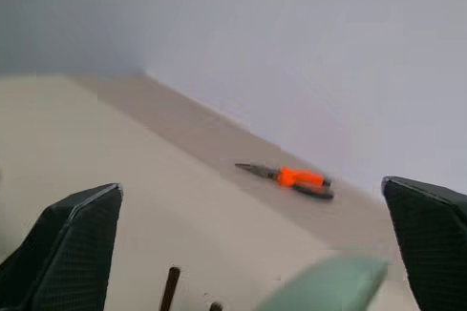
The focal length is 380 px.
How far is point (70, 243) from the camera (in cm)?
6.8
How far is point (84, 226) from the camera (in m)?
0.075
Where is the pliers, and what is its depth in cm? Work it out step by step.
Pixel: (309, 183)
Edges: (250, 164), (332, 191)
Size in pixels = √((332 - 250)² + (191 - 164)²) = 86 px
Real size ≈ 13.9 cm
Depth = focal length × real size / size in pixels = 380 × 13.9 / 86 = 61.4 cm
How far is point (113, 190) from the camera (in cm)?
9.4
